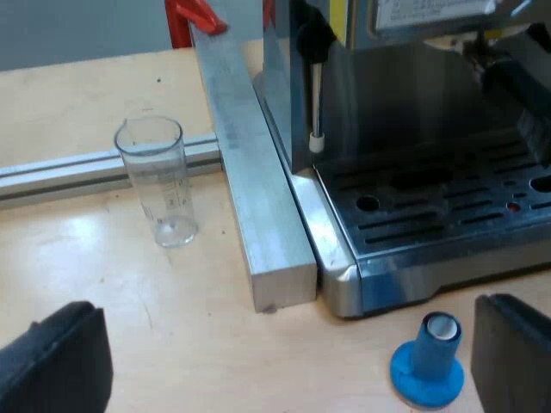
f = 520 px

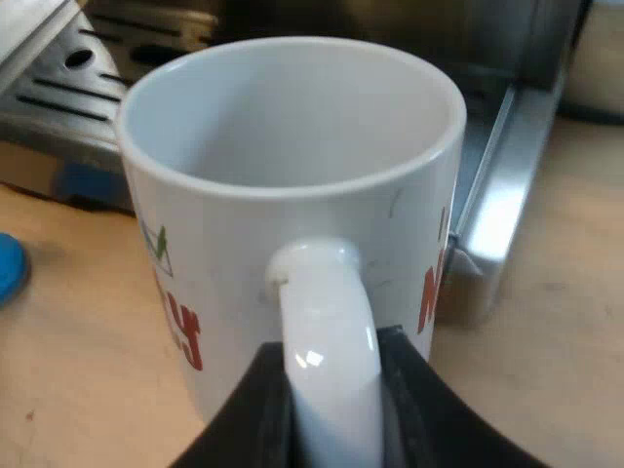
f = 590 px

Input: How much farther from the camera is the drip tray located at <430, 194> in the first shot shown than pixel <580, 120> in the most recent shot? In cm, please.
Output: 6.0 cm
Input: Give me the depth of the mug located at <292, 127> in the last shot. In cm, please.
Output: 17.2 cm
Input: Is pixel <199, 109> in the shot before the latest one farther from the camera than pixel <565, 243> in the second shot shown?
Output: Yep
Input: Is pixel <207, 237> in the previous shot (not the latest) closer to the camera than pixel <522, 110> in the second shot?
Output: Nope
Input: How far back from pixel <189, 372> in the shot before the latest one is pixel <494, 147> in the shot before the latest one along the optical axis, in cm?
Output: 8.5 cm
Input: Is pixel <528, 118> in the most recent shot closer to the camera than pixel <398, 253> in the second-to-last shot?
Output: Yep
